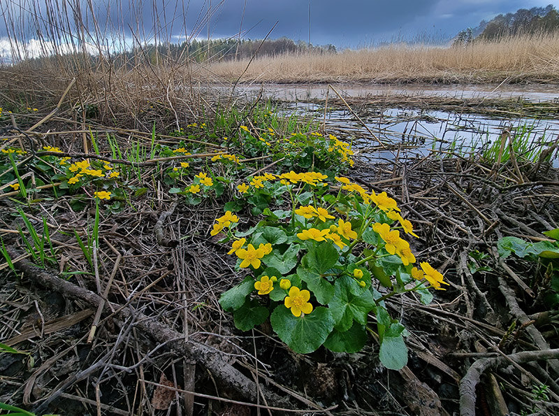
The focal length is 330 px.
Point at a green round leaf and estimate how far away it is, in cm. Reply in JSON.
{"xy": [302, 328], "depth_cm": 40.6}
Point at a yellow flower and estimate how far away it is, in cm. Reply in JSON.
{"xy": [313, 234], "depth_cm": 43.4}
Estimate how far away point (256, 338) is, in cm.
45.6
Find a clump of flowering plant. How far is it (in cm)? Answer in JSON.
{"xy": [323, 263], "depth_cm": 44.0}
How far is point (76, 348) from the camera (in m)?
0.428
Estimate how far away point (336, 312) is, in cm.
40.9
